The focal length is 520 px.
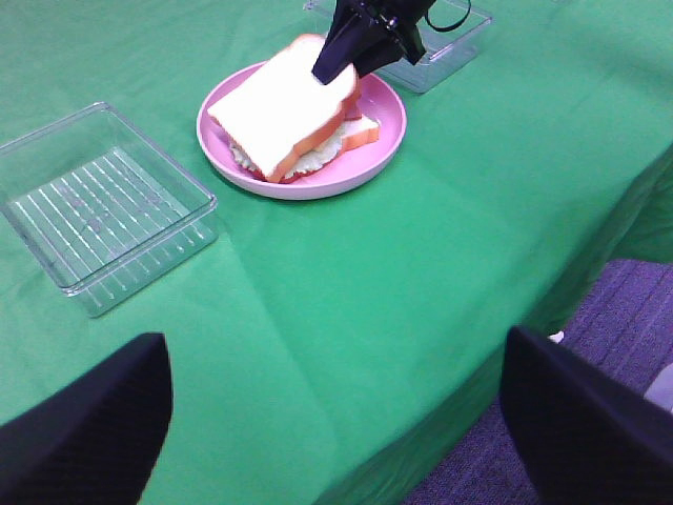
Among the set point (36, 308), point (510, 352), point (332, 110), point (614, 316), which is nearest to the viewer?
point (510, 352)

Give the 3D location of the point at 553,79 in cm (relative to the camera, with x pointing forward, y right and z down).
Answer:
(61.9, 25.9, -17.7)

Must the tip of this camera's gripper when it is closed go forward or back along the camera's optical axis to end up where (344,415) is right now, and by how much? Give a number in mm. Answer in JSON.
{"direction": "forward", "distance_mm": 241}

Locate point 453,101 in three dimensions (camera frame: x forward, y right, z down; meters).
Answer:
(0.592, 0.136, -0.145)

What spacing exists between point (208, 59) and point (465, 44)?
0.312 meters

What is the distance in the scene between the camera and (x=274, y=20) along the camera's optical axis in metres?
0.713

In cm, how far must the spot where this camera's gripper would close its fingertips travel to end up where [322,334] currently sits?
28.5

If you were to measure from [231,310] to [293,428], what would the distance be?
0.350 ft

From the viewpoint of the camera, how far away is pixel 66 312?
16.29 inches

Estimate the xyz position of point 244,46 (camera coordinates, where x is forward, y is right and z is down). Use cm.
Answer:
(67.1, -11.6, -23.5)

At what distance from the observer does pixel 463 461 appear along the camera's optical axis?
39.05 inches

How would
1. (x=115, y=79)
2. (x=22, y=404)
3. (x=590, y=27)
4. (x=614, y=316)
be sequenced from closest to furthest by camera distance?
(x=22, y=404), (x=115, y=79), (x=590, y=27), (x=614, y=316)

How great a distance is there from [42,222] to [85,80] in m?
0.228

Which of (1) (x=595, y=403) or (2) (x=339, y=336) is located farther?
(2) (x=339, y=336)

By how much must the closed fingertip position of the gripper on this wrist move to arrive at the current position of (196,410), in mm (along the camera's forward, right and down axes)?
(243, -96, 94)

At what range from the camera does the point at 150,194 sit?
0.496 meters

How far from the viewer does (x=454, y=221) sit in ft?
1.560

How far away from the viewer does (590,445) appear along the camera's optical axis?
0.279 ft

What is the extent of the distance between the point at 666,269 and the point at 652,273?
0.039 meters

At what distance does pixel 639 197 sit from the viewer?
0.575 m

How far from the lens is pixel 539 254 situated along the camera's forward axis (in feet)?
1.499

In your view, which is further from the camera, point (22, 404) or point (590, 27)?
point (590, 27)

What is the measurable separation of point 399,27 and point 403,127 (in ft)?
0.314

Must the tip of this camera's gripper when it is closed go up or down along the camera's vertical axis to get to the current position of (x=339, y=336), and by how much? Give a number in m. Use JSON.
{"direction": "down", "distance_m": 0.051}

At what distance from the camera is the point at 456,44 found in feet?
1.933

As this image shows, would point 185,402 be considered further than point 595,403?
Yes

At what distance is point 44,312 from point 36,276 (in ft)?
0.134
